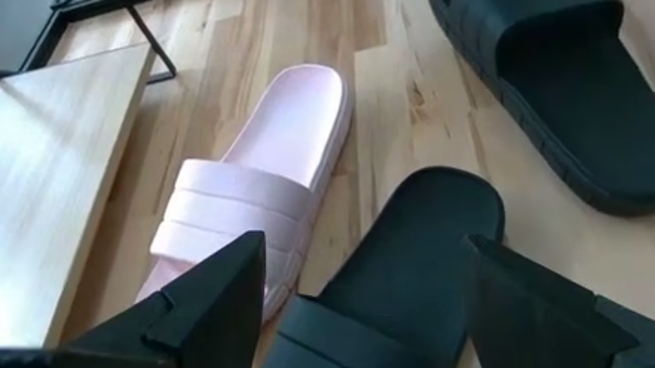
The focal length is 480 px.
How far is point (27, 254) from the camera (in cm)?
36.5
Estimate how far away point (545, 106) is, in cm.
32.9
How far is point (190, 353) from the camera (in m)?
0.063
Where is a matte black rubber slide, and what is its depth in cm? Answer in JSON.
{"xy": [529, 23], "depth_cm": 33.4}
